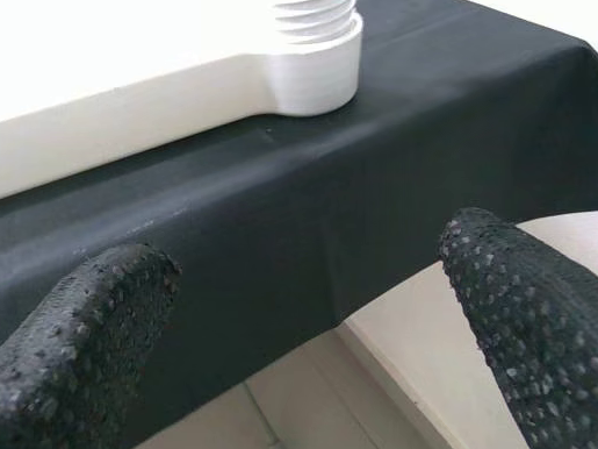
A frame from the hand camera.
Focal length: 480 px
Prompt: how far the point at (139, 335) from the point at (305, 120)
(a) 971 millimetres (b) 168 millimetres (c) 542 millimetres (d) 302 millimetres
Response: b

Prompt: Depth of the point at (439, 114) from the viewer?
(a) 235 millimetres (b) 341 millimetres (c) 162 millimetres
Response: a

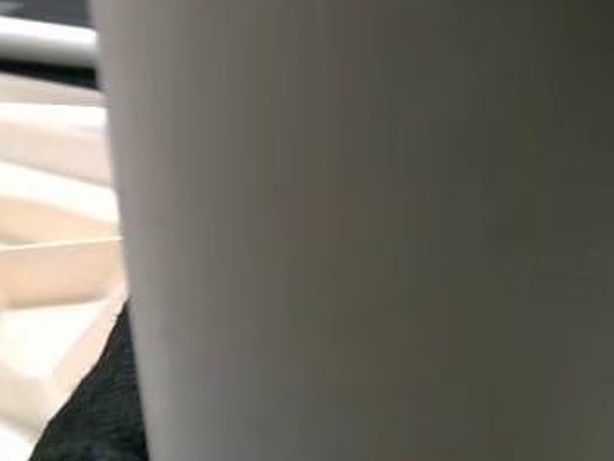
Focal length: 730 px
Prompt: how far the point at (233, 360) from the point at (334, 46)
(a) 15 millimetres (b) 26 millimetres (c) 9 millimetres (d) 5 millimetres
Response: b

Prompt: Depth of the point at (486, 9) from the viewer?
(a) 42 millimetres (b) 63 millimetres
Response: a

